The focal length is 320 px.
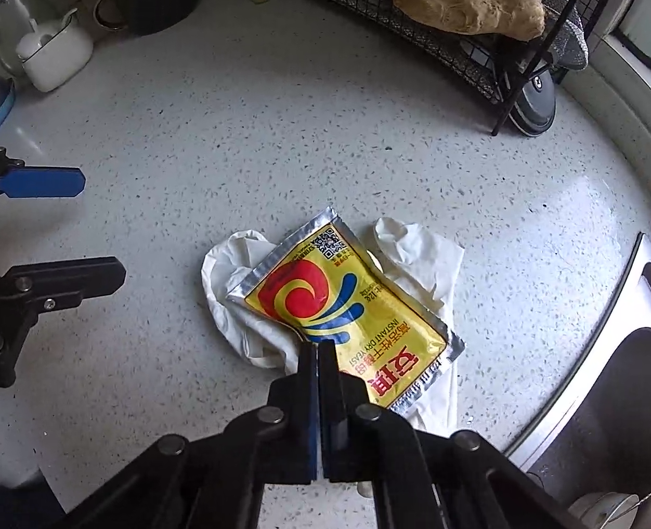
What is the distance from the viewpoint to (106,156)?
0.917ft

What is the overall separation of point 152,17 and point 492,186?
1.681ft

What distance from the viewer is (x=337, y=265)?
22.4cm

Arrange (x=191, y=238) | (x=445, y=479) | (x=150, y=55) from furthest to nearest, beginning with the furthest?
(x=150, y=55) → (x=191, y=238) → (x=445, y=479)

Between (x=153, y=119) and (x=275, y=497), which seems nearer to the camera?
(x=275, y=497)

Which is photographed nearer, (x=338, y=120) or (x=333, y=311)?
(x=333, y=311)

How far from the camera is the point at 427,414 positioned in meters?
0.200

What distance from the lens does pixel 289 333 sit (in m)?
0.214

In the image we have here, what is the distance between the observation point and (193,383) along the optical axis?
0.718 feet

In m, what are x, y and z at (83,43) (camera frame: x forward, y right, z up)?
(0.314, -0.396, 0.371)

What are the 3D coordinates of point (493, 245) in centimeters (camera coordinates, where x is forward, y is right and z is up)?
(24.6, 14.4, 1.7)

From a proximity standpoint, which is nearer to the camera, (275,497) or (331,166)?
(275,497)

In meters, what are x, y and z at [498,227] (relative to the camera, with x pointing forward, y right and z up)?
(0.251, 0.153, 0.032)

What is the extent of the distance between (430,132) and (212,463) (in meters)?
0.303

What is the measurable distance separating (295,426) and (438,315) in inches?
6.45

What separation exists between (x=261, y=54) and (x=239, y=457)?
383mm

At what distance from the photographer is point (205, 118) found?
28.4 centimetres

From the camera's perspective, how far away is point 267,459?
0.066 metres

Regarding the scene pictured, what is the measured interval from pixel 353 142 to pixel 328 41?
0.161m

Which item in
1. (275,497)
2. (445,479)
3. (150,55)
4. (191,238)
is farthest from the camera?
(150,55)

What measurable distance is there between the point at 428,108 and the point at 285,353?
0.265 metres

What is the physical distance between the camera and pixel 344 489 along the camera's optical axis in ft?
0.648

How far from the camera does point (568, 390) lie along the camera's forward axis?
0.661ft
